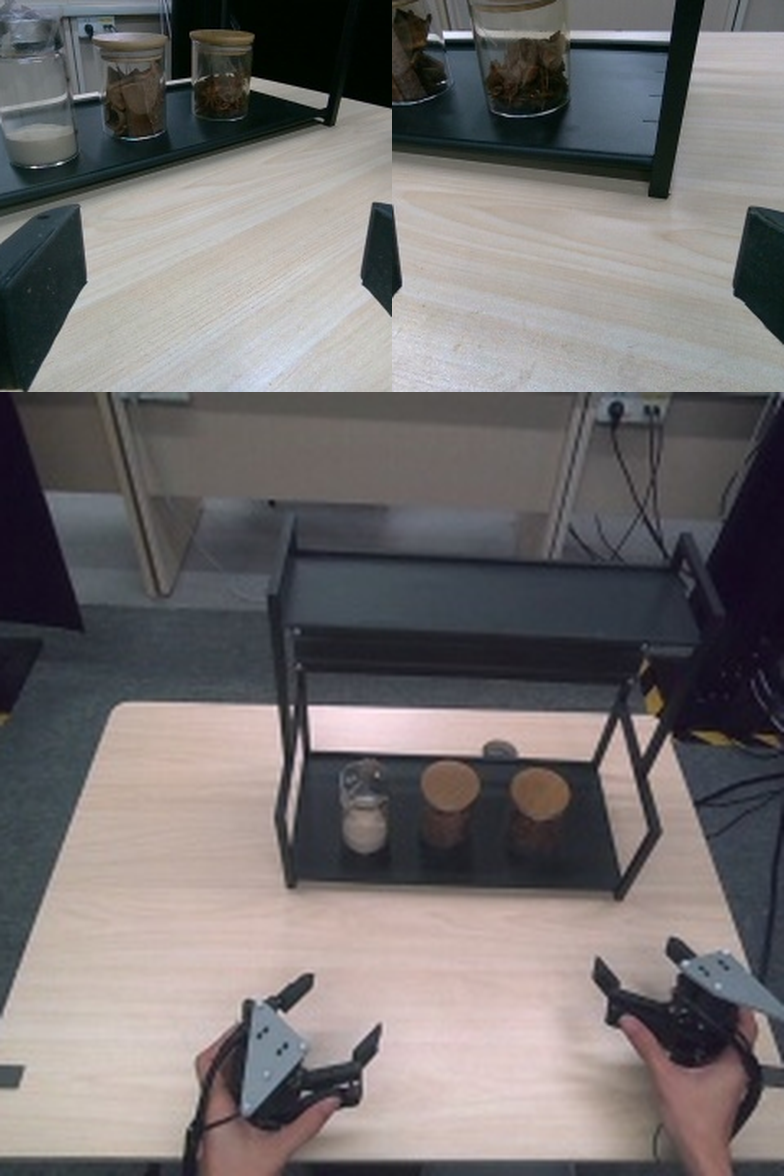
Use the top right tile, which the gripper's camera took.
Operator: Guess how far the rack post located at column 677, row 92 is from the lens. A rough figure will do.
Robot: 17 cm
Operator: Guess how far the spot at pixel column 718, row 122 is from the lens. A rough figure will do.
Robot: 27 cm
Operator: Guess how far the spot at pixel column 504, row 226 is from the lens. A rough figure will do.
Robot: 18 cm
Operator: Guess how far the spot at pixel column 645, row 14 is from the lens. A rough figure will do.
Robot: 151 cm
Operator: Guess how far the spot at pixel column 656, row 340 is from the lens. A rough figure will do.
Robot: 14 cm
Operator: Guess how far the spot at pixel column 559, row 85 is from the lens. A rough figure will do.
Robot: 25 cm
